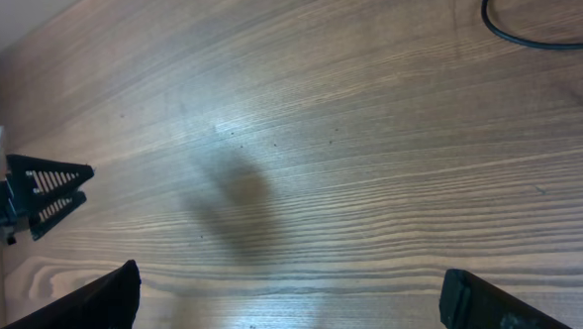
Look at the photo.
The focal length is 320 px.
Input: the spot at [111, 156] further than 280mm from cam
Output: yes
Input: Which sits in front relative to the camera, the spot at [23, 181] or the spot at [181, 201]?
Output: the spot at [23, 181]
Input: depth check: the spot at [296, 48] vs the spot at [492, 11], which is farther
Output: the spot at [296, 48]
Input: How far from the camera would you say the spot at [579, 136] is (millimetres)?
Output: 332mm
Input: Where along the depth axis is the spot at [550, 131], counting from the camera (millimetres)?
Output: 343mm
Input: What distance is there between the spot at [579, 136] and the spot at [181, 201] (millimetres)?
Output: 557mm
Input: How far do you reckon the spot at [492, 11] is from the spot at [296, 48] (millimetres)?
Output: 253mm
